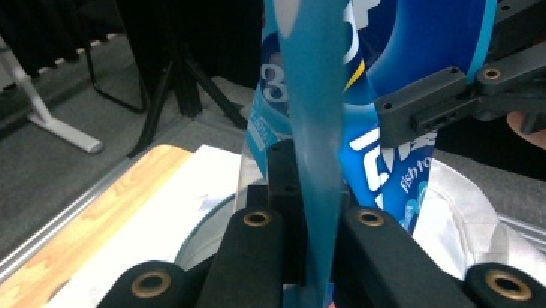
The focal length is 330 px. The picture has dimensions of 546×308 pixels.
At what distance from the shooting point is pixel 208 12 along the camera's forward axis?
1334 mm

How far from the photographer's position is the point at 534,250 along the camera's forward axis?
9.19 inches

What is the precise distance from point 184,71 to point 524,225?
53.70 inches

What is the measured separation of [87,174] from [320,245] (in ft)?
4.76

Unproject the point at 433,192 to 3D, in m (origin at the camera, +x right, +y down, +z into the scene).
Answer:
(0.150, 0.036, 0.307)

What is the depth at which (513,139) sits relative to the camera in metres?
1.09

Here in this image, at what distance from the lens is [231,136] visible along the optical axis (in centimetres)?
143.2

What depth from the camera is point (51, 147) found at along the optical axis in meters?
1.42

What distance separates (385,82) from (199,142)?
1.31m

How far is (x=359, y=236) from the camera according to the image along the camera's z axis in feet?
0.22

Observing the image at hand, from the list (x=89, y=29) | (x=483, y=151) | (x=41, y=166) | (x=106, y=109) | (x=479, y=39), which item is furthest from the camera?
(x=89, y=29)

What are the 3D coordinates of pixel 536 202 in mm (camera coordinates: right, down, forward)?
(905, 168, 1130)

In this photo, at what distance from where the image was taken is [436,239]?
0.27 metres

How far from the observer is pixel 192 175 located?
45.0 cm

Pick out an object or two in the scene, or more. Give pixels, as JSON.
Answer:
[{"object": "blue film", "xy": [313, 163]}]

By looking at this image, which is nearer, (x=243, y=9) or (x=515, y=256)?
(x=515, y=256)

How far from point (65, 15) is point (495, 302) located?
236.2 cm

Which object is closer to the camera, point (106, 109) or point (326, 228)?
point (326, 228)
